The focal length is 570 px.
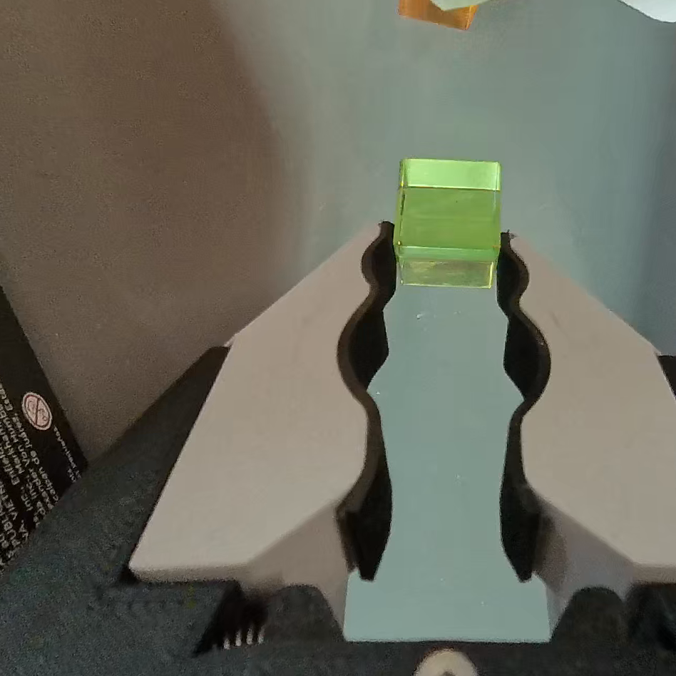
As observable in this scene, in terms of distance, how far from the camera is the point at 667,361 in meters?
0.084

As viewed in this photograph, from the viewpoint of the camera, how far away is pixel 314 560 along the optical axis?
71 millimetres

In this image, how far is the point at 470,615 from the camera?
197mm

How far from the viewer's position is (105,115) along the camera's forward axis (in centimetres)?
19.1

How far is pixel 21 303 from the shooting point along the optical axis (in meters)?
0.196

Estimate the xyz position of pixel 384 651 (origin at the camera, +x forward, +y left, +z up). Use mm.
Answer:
(55, -5, -29)

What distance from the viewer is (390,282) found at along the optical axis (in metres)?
0.123

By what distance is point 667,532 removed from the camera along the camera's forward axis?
0.062m

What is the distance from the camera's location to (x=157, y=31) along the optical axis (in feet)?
0.617

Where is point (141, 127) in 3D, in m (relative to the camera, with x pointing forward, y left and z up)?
(0.191, 0.056, 0.066)

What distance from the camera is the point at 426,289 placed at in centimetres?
19.0

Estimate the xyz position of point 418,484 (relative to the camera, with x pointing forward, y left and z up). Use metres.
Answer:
(0.195, -0.030, -0.049)
